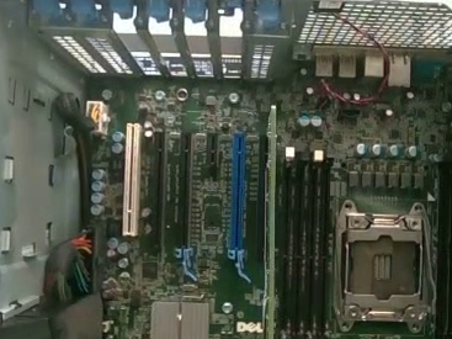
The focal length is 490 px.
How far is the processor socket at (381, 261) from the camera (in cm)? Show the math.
Real size ≈ 8.3 cm
Opposite edges: (380, 320), (382, 214)
Size in pixels = √((382 - 380)² + (320 - 214)²) = 106 px
Depth = focal length × real size / size in pixels = 490 × 8.3 / 106 = 38.4 cm
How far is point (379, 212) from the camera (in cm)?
38.3
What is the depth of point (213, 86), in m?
0.386
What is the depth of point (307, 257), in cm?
37.9
